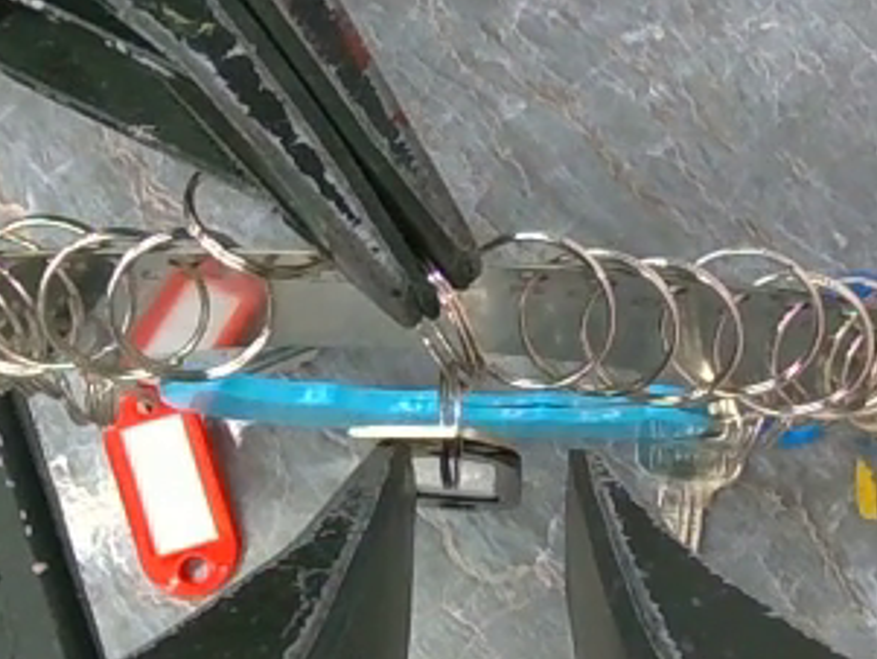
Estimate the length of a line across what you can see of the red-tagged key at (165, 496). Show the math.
True size ≈ 2.4 cm
Edges: (122, 509), (226, 478)
Size in pixels = √((226 − 122)² + (509 − 478)²) = 109 px
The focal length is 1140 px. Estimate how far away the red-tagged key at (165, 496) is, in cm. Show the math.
Depth = focal length × true size ÷ size in pixels = 1140 × 2.4 ÷ 109 = 25.1 cm
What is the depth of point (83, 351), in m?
0.166
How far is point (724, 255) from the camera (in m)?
0.274
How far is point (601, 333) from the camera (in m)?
0.156
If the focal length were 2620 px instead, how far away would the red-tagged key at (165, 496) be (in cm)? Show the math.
Depth = focal length × true size ÷ size in pixels = 2620 × 2.4 ÷ 109 = 57.7 cm
